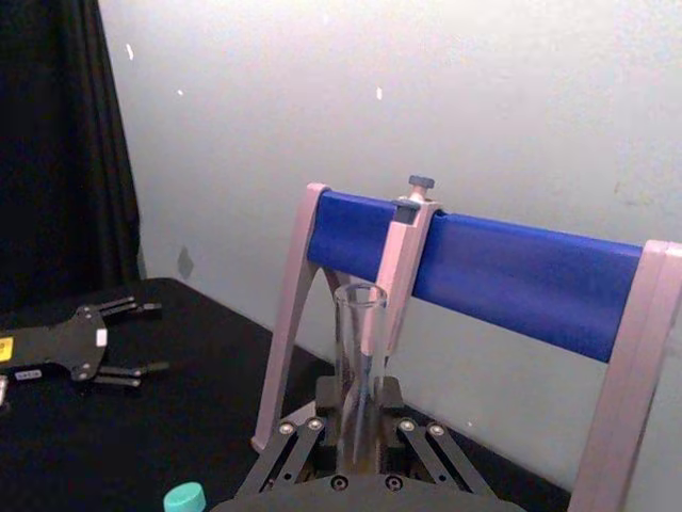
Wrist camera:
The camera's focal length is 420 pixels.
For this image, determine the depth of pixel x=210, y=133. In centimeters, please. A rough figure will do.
Looks like 69cm.
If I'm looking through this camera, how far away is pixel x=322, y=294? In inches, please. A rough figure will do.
Roughly 23in from the viewpoint.
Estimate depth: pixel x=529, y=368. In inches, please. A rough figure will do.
The depth is 16in.
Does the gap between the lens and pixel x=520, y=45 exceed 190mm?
Yes.
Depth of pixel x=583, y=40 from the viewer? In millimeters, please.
It's 318mm away.
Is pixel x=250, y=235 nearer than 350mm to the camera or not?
No.
